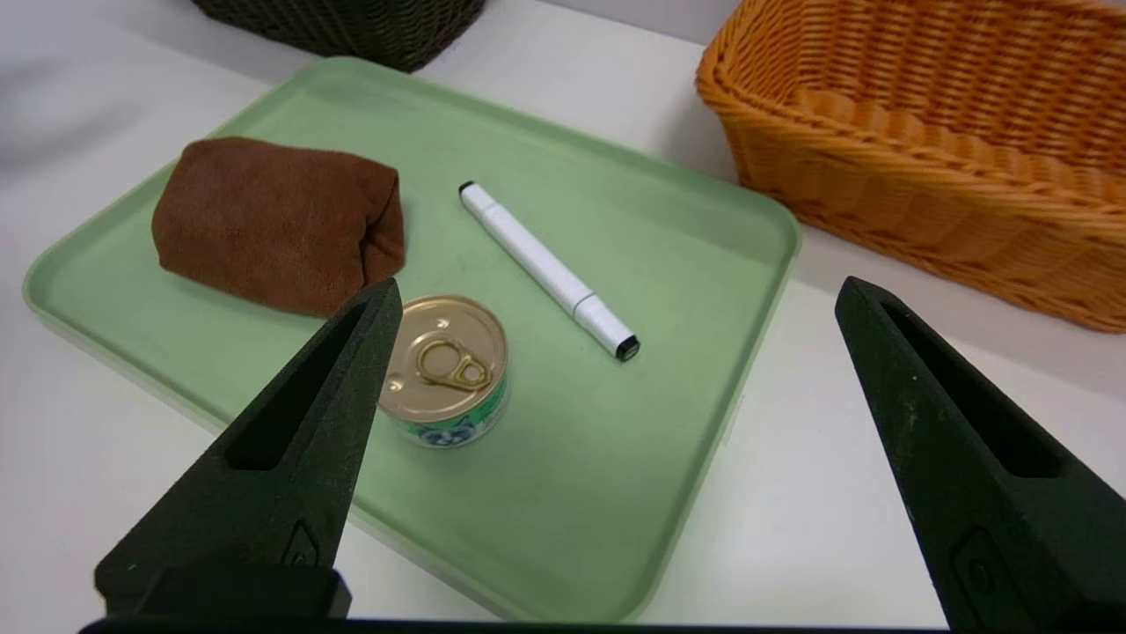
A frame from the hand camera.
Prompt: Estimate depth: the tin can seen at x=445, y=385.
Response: Close to 24.9 cm.

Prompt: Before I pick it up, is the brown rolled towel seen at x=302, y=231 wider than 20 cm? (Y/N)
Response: N.

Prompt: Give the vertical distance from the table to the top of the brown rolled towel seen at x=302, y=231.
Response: It reaches 6.6 cm.

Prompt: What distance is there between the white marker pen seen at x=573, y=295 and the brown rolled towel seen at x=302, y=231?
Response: It comes to 13.8 cm.

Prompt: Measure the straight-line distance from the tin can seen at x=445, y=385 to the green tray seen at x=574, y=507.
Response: ~7.9 cm

